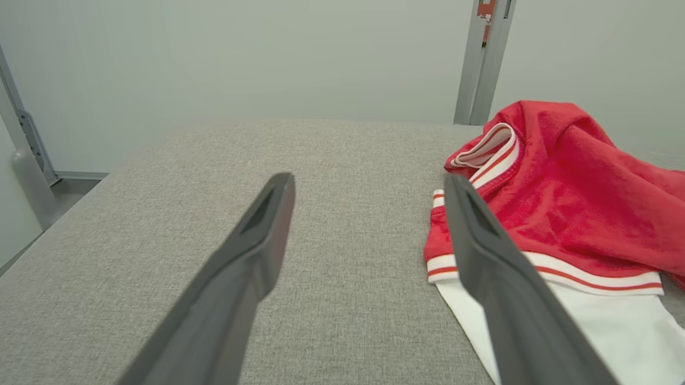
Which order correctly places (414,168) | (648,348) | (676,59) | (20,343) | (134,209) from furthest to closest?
(676,59)
(414,168)
(134,209)
(20,343)
(648,348)

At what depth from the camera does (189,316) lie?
6.8 cm

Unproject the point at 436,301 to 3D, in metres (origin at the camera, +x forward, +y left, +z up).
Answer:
(0.249, -0.063, -0.072)

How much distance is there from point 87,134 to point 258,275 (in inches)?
38.89

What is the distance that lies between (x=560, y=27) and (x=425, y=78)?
277 mm

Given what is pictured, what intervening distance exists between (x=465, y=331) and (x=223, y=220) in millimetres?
205

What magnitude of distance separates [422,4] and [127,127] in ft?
2.294

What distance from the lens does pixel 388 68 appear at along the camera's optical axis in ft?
2.455

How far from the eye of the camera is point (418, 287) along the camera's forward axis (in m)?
0.258

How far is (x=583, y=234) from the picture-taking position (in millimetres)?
273

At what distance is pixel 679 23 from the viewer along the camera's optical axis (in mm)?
660

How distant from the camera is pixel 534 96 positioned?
76.3 centimetres

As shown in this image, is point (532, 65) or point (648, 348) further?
point (532, 65)

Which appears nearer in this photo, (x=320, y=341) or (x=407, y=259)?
(x=320, y=341)

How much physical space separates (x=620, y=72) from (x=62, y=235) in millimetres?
953

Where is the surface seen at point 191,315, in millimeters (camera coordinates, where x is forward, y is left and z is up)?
(68, 27, -22)

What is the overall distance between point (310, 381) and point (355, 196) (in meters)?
0.167

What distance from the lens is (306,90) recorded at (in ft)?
2.572

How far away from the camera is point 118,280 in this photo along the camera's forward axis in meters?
0.270

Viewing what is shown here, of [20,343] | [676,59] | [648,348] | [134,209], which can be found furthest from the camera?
[676,59]

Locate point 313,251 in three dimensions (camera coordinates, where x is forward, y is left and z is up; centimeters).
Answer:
(28.5, 2.1, -4.5)

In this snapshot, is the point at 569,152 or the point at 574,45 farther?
the point at 574,45

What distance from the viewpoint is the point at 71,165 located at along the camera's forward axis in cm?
91.7
